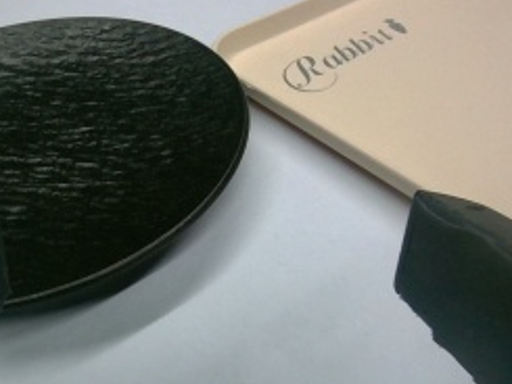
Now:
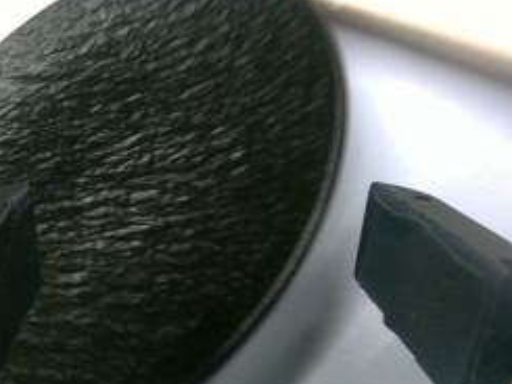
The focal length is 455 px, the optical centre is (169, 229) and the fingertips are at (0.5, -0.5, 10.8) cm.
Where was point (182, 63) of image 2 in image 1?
[136, 91]
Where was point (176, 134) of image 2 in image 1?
[121, 133]
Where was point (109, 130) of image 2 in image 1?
[65, 119]
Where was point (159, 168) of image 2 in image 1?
[103, 151]
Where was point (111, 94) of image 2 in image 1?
[72, 97]
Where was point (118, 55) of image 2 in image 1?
[84, 72]
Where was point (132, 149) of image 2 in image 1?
[82, 135]
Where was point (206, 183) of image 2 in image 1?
[139, 166]
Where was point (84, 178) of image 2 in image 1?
[36, 145]
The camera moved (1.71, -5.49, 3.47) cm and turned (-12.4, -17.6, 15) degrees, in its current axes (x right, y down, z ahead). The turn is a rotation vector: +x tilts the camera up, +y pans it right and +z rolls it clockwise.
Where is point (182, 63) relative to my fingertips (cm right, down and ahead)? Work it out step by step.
In image 1: (136, 91)
Lens distortion: small
Corrected for the turn = (136, 91) rotated by (12.4, 17.6, -15) degrees = (227, -32)
Parallax in y = -32 − 63 = -95 px
Pixels from centre = -32 − 229 = -261 px
Depth = (focal length × move down − pixels from centre × move ahead) ÷ parallax = (455 × (-5.49) − (-261) × 3.47) ÷ (-95) = (-2497.95 − (-905.67)) ÷ (-95) = -1592.28 ÷ (-95) = 16.8 cm
Right of the camera = (x − centre x) × depth ÷ focal length = (182 − 169) × 16.8 ÷ 455 = 0.5 cm
Down from the camera = (y − centre y) × depth ÷ focal length = (63 − 229) × 16.8 ÷ 455 = -6.1 cm
Offset = (right, down, depth) − fingertips = (0.5, -6.1, 16.8) − (0.5, -0.5, 10.8) = (0.0, -5.6, 6.0) cm
Between the fingers? no
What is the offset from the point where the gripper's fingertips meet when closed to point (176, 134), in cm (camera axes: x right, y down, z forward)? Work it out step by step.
In image 1: (121, 133)
Lens distortion: small
Corrected for the turn = (121, 133) rotated by (12.4, 17.6, -15) degrees = (224, 21)
Parallax in y = 21 − 134 = -113 px
Pixels from centre = 21 − 229 = -208 px
Depth = (focal length × move down − pixels from centre × move ahead) ÷ parallax = (455 × (-5.49) − (-208) × 3.47) ÷ (-113) = (-2497.95 − (-721.76)) ÷ (-113) = -1776.19 ÷ (-113) = 15.7 cm
Right of the camera = (x − centre x) × depth ÷ focal length = (176 − 169) × 15.7 ÷ 455 = 0.2 cm
Down from the camera = (y − centre y) × depth ÷ focal length = (134 − 229) × 15.7 ÷ 455 = -3.3 cm
Offset = (right, down, depth) − fingertips = (0.2, -3.3, 15.7) − (0.5, -0.5, 10.8) = (-0.3, -2.8, 4.9) cm
Between the fingers? no
